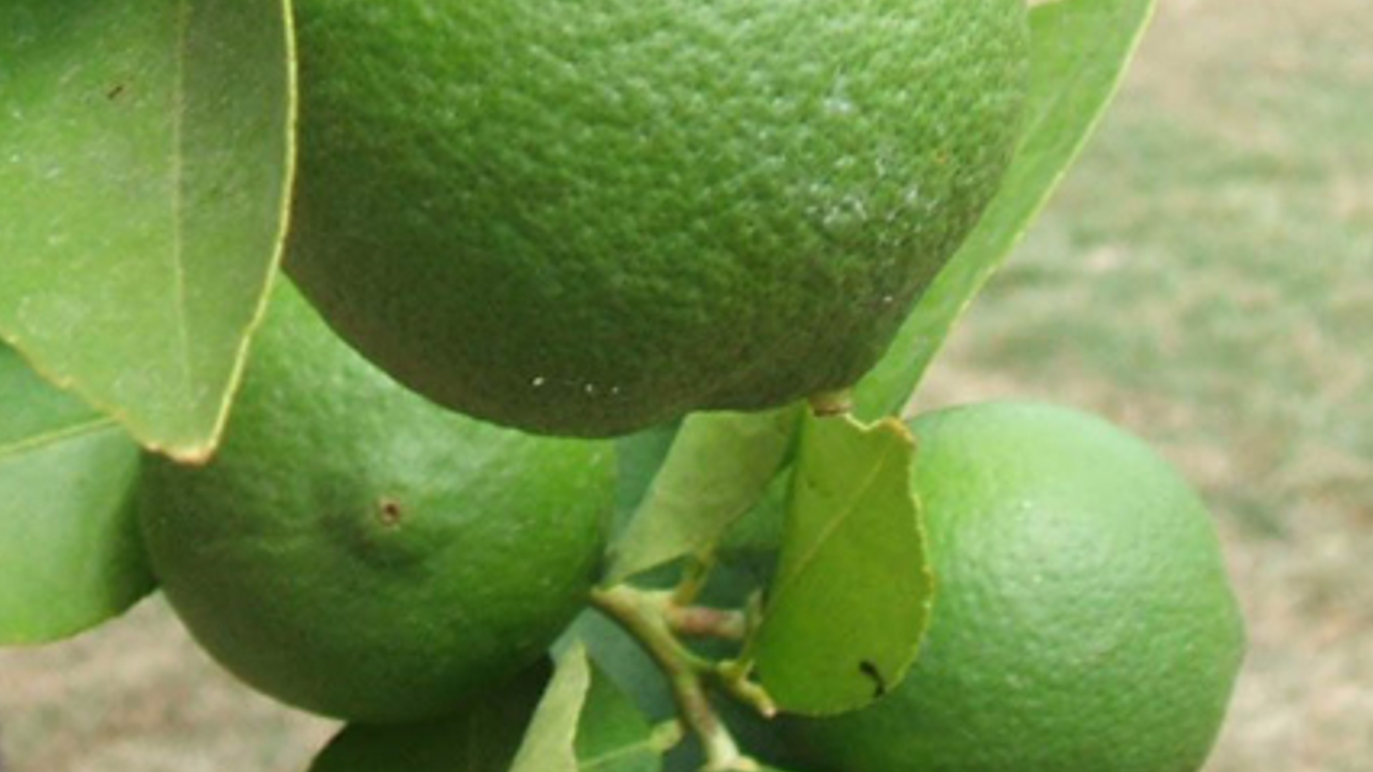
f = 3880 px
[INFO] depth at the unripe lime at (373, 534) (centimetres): 44.3
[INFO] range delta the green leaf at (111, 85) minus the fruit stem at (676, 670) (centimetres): -12.0
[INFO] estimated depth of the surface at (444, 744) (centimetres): 46.3
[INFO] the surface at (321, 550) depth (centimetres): 44.2
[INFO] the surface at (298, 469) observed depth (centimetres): 44.2
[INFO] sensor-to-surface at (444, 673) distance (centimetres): 44.9
